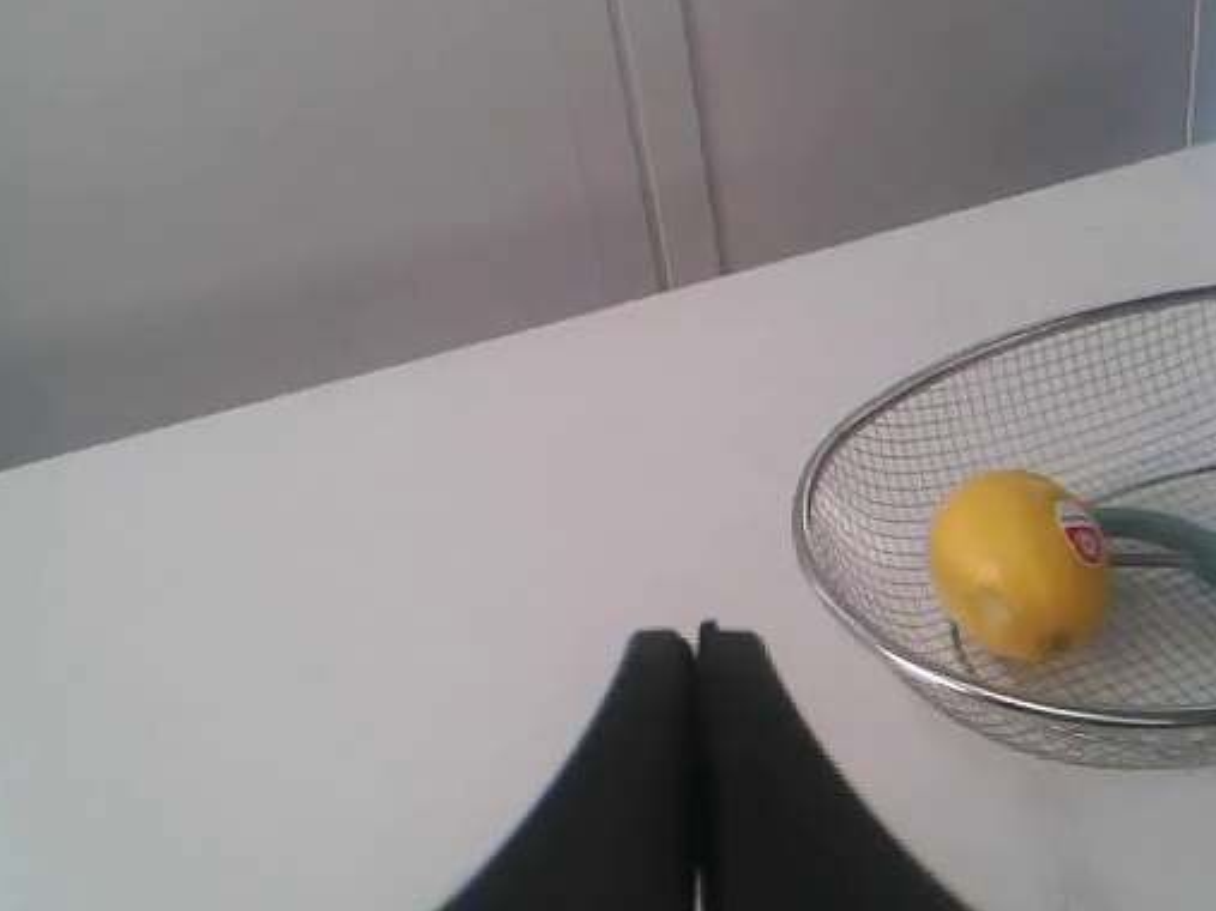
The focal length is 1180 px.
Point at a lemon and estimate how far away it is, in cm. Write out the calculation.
Location: (1020, 550)
Opposite edges: (1020, 471), (1020, 658)
Size in the image = 658 − 471 = 187 px
Real size ≈ 6.2 cm
Distance = focal length × real size / size in the image = 1180 × 6.2 / 187 = 39.1 cm
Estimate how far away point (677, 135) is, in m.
0.921
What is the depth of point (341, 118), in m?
0.848
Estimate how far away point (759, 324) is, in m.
0.671
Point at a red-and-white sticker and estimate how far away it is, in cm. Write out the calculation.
Location: (1078, 526)
Opposite edges: (1063, 502), (1101, 563)
Size in the image = √((1101 − 1063)² + (563 − 502)²) = 72 px
Real size ≈ 2.2 cm
Distance = focal length × real size / size in the image = 1180 × 2.2 / 72 = 36.1 cm
